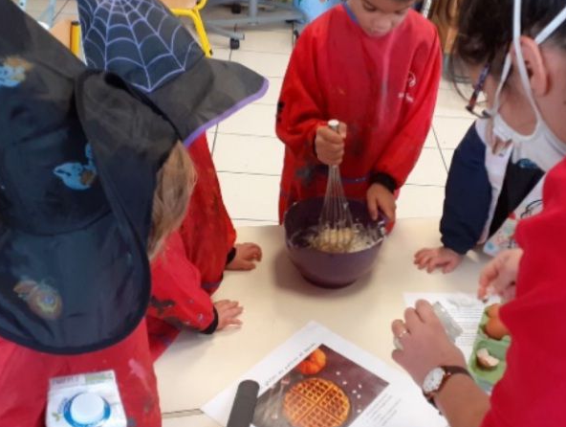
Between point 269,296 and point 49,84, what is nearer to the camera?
point 49,84

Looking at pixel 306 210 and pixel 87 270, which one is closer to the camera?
pixel 87 270

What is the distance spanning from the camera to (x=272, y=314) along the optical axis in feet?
3.63

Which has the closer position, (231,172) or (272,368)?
(272,368)

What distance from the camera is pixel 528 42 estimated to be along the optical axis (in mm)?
709

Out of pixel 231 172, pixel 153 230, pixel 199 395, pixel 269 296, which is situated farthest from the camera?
pixel 231 172

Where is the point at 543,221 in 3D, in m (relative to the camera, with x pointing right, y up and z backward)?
(0.23, -0.01, -0.58)

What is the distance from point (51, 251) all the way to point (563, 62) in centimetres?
58

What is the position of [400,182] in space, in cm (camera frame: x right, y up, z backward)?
(27, 7, -151)

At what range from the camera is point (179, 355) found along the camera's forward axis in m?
1.03

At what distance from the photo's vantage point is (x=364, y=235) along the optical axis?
1.26 m

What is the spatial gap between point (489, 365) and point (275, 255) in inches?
17.1

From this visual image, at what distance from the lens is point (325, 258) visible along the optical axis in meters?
1.10

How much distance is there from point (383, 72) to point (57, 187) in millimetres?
975

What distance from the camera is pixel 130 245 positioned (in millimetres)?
697

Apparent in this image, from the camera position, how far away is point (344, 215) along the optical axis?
1.29 m

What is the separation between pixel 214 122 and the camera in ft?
2.99

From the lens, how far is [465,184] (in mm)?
1276

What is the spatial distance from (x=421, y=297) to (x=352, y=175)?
506 mm

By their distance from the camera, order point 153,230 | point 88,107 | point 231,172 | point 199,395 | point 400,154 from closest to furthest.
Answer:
point 88,107 → point 153,230 → point 199,395 → point 400,154 → point 231,172

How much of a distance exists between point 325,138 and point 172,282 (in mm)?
497

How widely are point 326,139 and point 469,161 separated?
0.94 feet

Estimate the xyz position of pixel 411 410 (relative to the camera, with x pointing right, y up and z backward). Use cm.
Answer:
(18, -28, -95)
